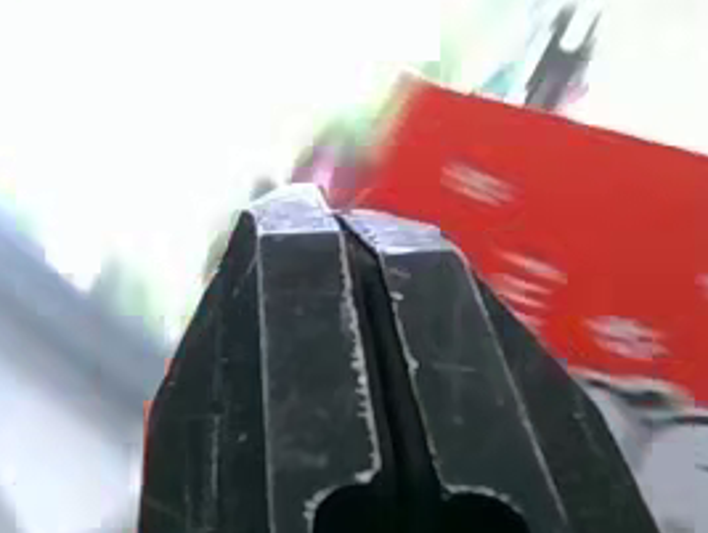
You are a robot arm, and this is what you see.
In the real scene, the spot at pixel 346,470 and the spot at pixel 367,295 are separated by 2 centimeters, point to point.
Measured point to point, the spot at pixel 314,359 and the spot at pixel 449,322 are 1 centimeter apart.
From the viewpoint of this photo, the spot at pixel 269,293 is 8 centimeters away.
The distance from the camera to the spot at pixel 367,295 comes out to 8 centimeters.
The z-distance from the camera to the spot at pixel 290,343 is 7 centimeters.
